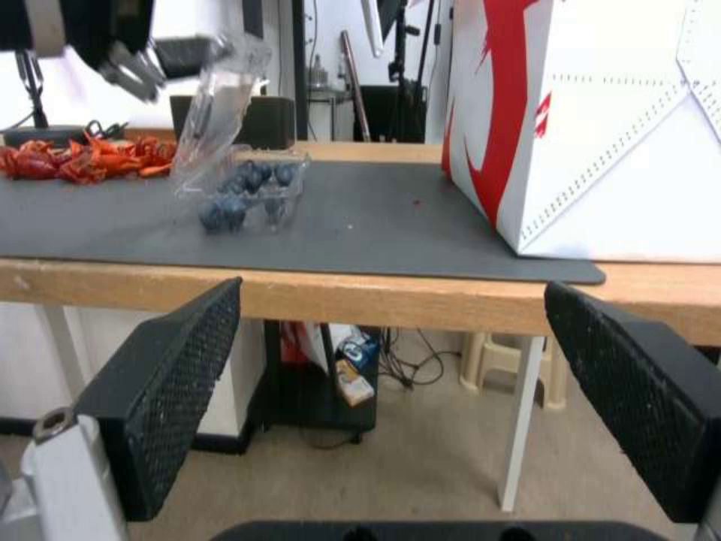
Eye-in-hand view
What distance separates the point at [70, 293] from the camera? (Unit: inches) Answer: 10.2
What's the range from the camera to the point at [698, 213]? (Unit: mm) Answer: 259
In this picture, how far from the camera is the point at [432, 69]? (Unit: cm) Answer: 250.9
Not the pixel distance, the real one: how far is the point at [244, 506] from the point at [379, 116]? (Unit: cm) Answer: 227.1
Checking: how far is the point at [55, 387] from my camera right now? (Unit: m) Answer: 1.143
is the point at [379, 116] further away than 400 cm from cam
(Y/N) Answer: N
